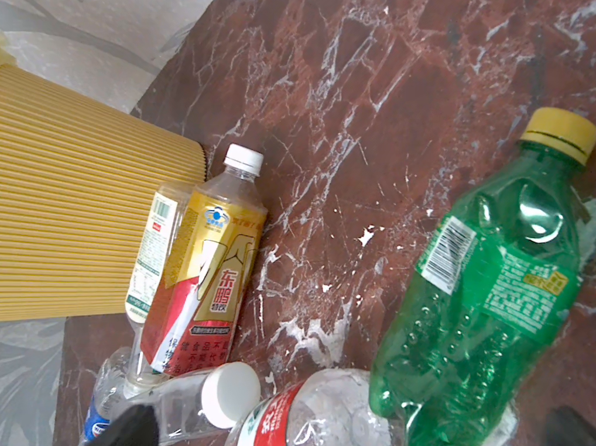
<question>If one sentence says the green bottle at (477, 293) is not left of centre and another says the green bottle at (477, 293) is not right of centre, which sentence is wrong, the second or the first?</question>
<answer>The second</answer>
<question>Were the green bottle at (477, 293) exchanged with an item placed at the very middle of the picture, in which direction, left or right, would the item be carried?</question>
<answer>Right</answer>
